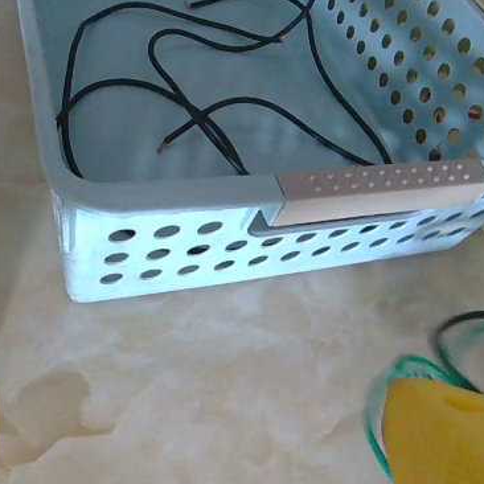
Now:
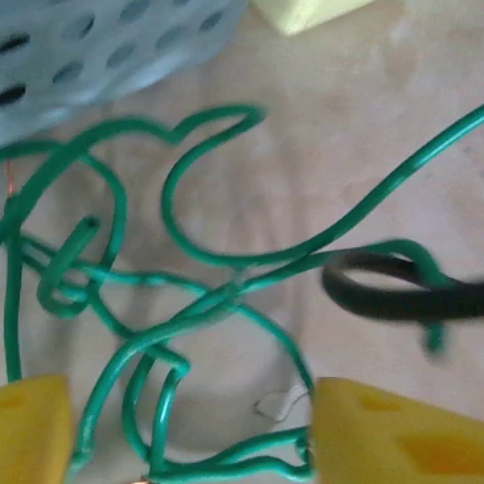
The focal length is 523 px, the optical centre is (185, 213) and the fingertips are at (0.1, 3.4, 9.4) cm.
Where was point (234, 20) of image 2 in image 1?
[469, 232]
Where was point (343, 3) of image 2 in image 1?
out of view
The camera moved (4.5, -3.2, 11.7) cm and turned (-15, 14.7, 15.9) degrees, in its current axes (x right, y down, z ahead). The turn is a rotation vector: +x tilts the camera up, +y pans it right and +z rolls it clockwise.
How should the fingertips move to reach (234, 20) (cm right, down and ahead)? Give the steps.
In image 1: (469, 232)
Lens distortion: small
Corrected for the turn = (469, 232) rotated by (15, -14.7, -15.9) degrees = (299, 42)
Disparity in x = 299 - 234 = 65 px
Pixels from centre = 299 - 185 = 114 px
Depth = (focal length * move right - pixels from centre * move ahead) / disparity = (523 * 4.5 - 114 * 11.7) / 65 = (2353.5 - 1333.8) / 65 = 1019.7 / 65 = 15.7 cm
Right of the camera = (x - centre x) * depth / focal length = (234 - 185) * 15.7 / 523 = 1.5 cm
Down from the camera = (y - centre y) * depth / focal length = (20 - 213) * 15.7 / 523 = -5.8 cm
Offset = (right, down, depth) - fingertips = (1.5, -5.8, 15.7) - (0.1, 3.4, 9.4) = (1.4, -9.2, 6.3) cm
Would the fingertips close on that exact spot? no
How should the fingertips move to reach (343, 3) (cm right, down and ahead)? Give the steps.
In image 1: out of view, so can't triangulate
Depth by eye: about 18.0 cm
Right of the camera = (x - centre x) * depth / focal length = (343 - 185) * 18.0 / 523 = 5.4 cm
Down from the camera = (y - centre y) * depth / focal length = (3 - 213) * 18.0 / 523 = -7.2 cm
Offset = (right, down, depth) - fingertips = (5.4, -7.2, 18.0) - (0.1, 3.4, 9.4) = (5.3, -10.6, 8.6) cm
Would the fingertips close on that exact spot? no
